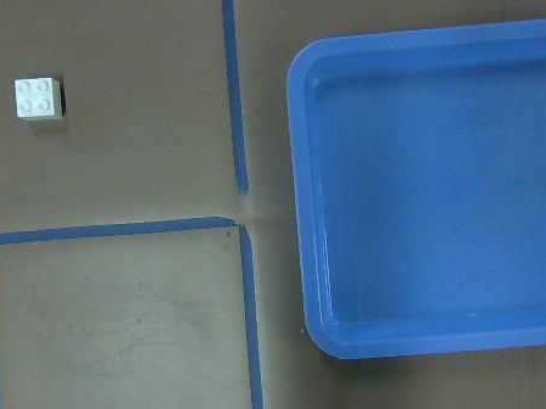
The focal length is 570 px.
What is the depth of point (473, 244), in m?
0.494
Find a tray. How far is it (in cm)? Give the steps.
Pixel: (471, 160)
Edges: (466, 27), (491, 347)
Size in pixels = sqrt((491 - 466)^2 + (347 - 27)^2) = 321 px
Real size: about 25.7 cm
Depth = focal length * real size / size in pixels = 570 * 25.7 / 321 = 45.6 cm
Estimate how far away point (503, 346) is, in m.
0.456
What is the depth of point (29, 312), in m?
0.508
